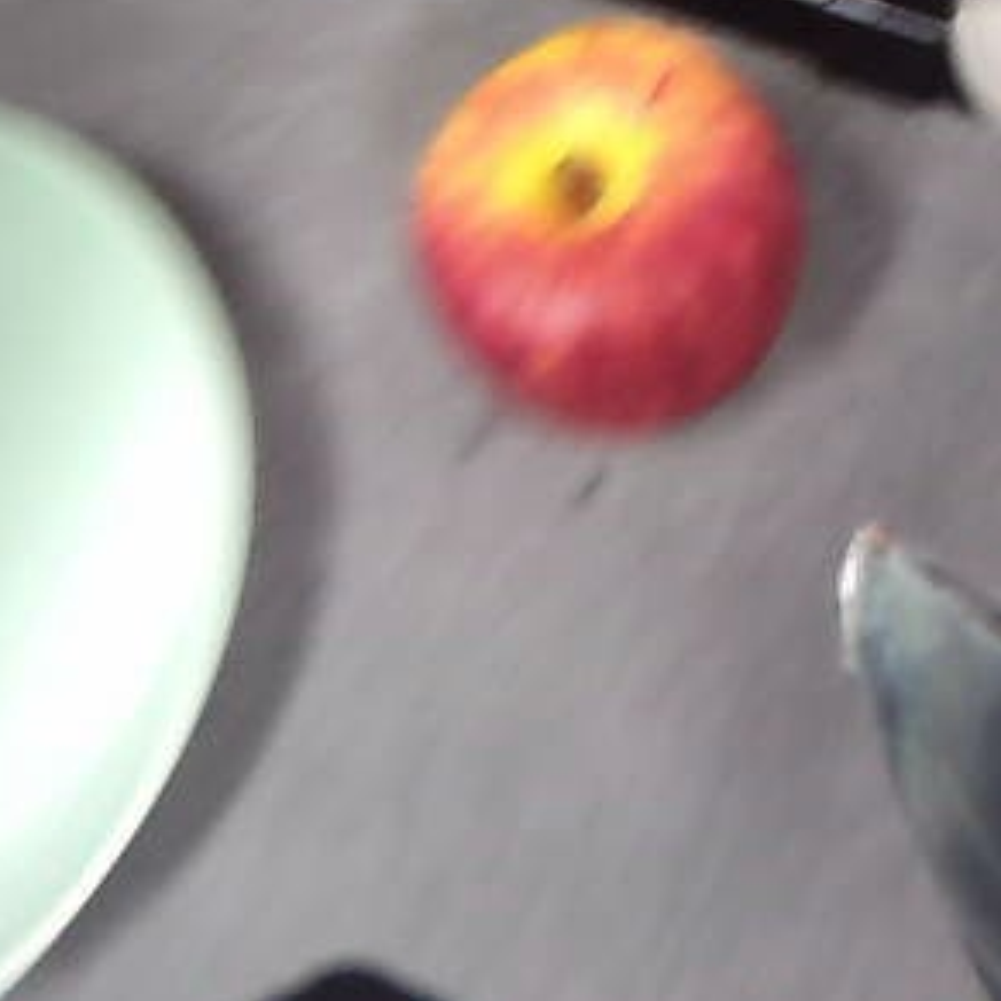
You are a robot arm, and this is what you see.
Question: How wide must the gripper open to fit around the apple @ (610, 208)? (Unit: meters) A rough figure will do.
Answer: Roughly 0.07 m.

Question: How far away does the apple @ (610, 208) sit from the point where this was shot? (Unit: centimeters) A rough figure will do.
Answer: Close to 26 cm.

